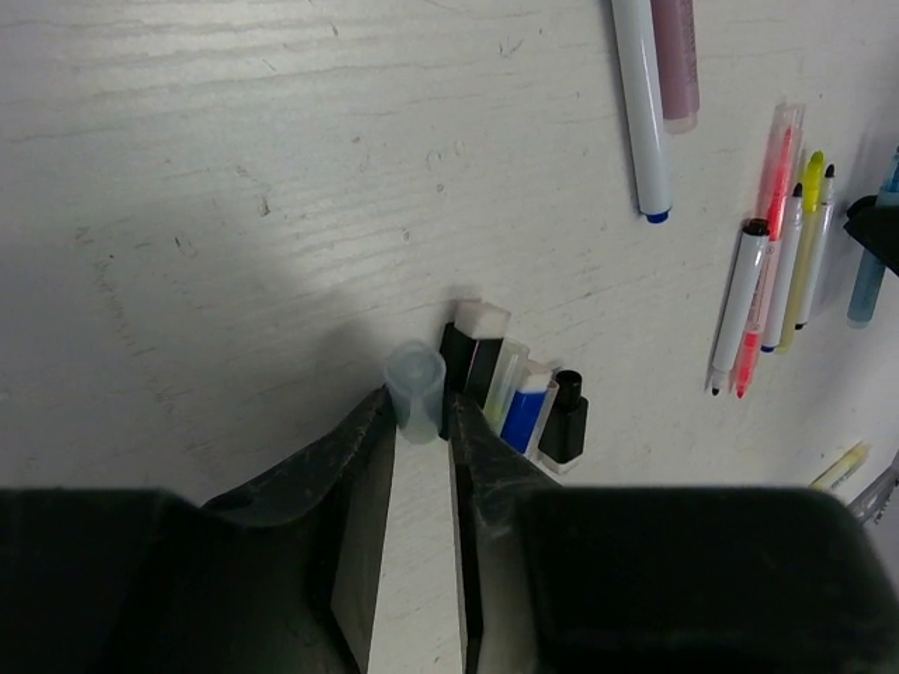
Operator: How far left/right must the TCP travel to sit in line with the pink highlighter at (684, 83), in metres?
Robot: 0.075 m to the right
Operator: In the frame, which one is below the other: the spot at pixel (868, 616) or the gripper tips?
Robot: the spot at pixel (868, 616)
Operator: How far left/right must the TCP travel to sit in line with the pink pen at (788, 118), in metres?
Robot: 0.141 m to the right
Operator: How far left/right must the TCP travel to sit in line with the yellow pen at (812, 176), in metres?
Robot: 0.165 m to the right
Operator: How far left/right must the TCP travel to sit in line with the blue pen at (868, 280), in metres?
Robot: 0.244 m to the right
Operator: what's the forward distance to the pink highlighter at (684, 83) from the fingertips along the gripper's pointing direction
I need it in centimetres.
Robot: 7.6 cm
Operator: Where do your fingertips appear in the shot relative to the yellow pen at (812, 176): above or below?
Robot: below
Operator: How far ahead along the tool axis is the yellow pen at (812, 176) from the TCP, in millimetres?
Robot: 124 mm
